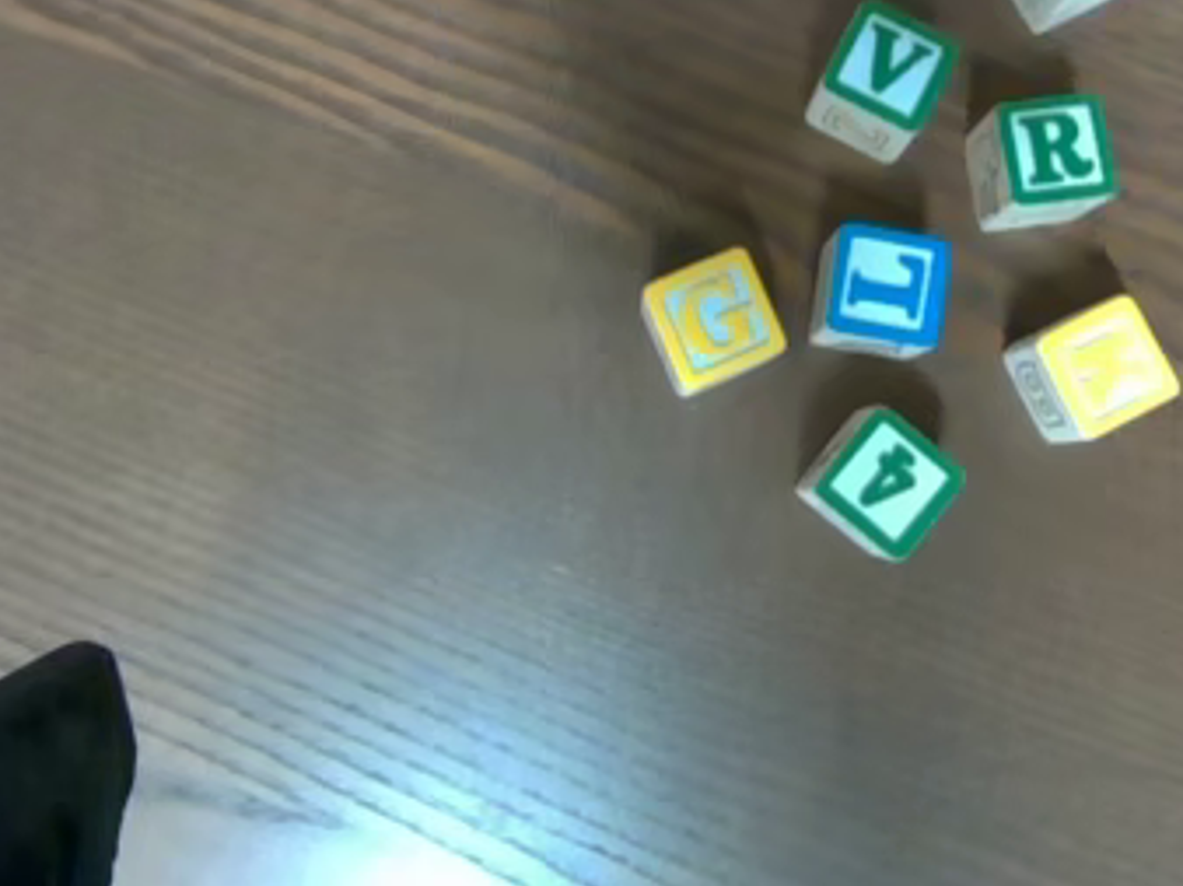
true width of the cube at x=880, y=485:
3.4 cm
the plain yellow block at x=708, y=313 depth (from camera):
30.0 cm
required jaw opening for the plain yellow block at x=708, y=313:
3.1 cm
